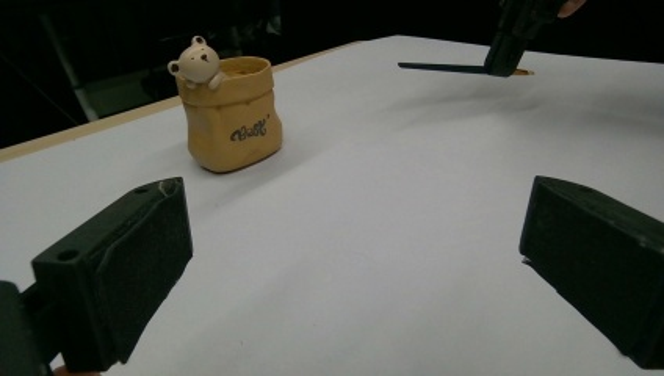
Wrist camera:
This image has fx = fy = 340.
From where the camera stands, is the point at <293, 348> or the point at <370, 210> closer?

the point at <293, 348>

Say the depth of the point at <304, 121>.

14.7 inches

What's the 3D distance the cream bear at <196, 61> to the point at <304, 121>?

6.0 inches

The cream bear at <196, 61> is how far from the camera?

9.2 inches

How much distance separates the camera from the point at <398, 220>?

9.1 inches

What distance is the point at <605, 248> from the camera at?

2.8 inches

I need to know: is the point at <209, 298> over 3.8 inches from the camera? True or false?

true

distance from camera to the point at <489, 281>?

7.3 inches

